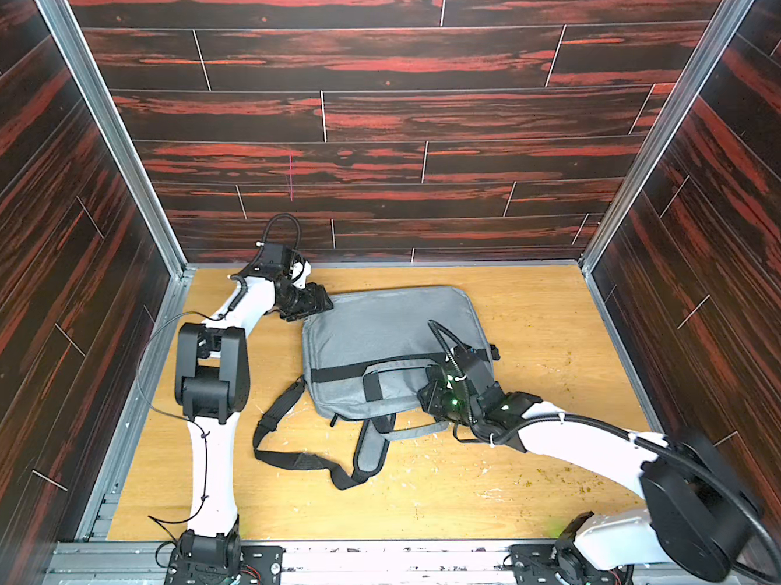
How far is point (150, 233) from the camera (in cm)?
112.9
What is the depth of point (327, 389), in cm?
91.2
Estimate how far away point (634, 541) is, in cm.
53.5
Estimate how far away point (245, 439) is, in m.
0.899
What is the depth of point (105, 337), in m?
0.921
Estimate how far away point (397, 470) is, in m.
0.865
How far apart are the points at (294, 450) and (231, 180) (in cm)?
64.5
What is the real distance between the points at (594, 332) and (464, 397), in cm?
57.8
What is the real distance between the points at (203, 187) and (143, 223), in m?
0.190
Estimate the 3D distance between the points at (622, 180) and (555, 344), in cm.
43.4
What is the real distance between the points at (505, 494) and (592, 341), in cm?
46.2
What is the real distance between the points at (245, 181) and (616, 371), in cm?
99.3
